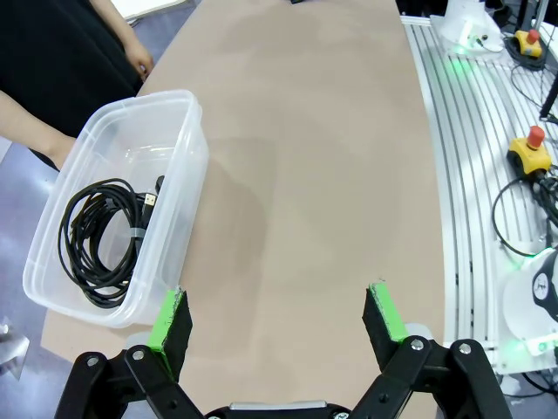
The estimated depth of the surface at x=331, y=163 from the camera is 46 centimetres.
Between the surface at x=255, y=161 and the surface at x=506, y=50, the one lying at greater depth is the surface at x=506, y=50.
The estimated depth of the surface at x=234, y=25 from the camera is 71 centimetres.
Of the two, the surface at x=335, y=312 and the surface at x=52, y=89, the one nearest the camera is the surface at x=335, y=312.
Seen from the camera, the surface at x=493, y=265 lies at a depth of 48 centimetres.
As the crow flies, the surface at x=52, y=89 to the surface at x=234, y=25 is 47 centimetres.
